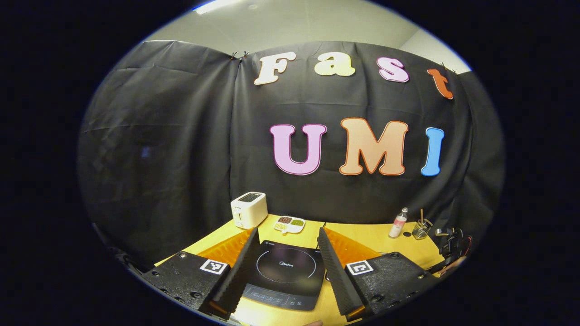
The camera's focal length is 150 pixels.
Would you say the spot at pixel x=218, y=95 sits under 10 inches away from the camera? (Y/N) N
Say the depth of the spot at pixel x=288, y=136. I need it in inches. Digits only. 28.8
Compared with the spot at pixel x=293, y=133, is the spot at pixel x=242, y=165 farther from the camera? (Y/N) Y
Depth of the spot at pixel x=187, y=194 from the viewer? I need it in inches. Digits only. 24.4
Give the depth of the spot at pixel x=392, y=220 relative to the camera. I need it in inches. Digits only. 24.3
How far back from the lens is the spot at pixel x=257, y=138? I need it in inches. Digits only. 31.3
